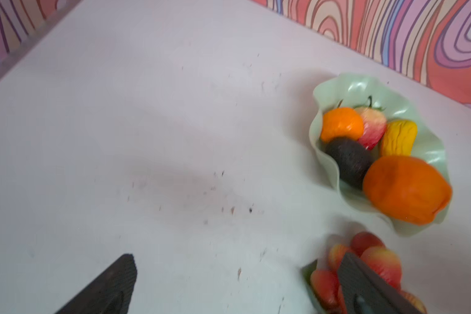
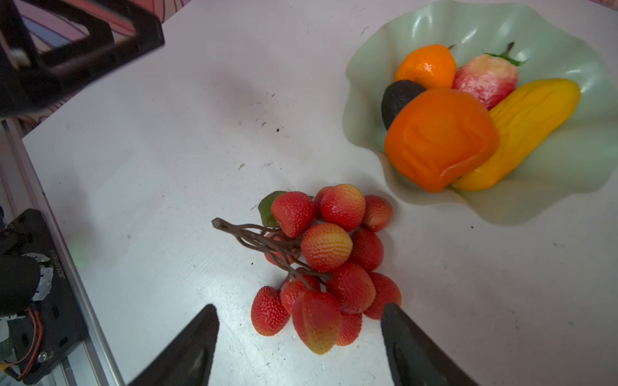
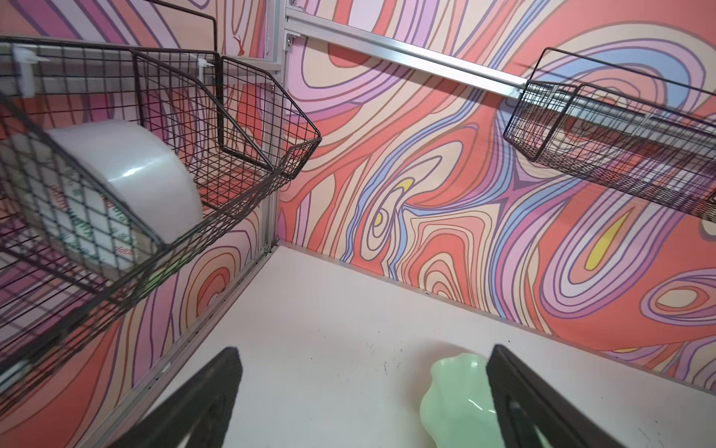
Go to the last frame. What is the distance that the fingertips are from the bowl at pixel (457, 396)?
The distance separating the bowl at pixel (457, 396) from the fingertips is 42.6 centimeters.
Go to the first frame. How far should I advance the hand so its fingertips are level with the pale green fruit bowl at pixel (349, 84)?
For the fingertips to be even with the pale green fruit bowl at pixel (349, 84), the arm must advance 27.4 centimeters.
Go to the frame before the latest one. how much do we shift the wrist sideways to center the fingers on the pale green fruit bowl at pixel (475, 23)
Compared with the fingertips, the pale green fruit bowl at pixel (475, 23) sits off to the side by 19.8 centimeters right.
